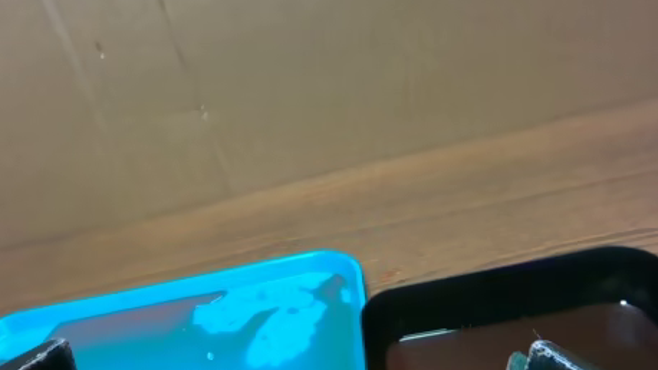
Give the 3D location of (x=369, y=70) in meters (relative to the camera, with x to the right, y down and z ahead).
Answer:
(0.050, -0.141, 0.584)

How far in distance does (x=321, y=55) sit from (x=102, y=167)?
342mm

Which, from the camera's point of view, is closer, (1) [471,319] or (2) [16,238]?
(1) [471,319]

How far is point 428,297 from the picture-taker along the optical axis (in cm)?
32.3

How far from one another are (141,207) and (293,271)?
332mm

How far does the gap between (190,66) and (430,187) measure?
0.330m

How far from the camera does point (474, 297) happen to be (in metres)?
0.323

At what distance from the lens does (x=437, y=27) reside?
56.4 cm

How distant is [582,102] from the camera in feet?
1.975

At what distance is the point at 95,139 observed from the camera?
620 mm

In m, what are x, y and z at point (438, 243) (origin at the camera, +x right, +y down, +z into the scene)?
(0.100, 0.053, 0.433)

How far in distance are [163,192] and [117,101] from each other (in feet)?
0.460

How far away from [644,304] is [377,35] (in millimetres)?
392

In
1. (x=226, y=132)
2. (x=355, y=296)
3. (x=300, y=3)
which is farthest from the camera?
(x=226, y=132)

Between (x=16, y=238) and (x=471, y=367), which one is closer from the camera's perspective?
(x=471, y=367)

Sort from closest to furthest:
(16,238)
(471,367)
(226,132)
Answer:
(471,367) < (226,132) < (16,238)

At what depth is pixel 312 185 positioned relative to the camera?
616mm

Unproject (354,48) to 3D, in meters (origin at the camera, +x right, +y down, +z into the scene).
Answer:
(0.030, -0.166, 0.573)

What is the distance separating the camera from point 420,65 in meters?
0.582

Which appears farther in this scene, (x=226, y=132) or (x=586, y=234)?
(x=226, y=132)

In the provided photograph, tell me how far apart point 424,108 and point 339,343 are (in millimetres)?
355

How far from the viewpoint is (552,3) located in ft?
1.820

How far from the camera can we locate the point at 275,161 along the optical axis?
0.633 metres
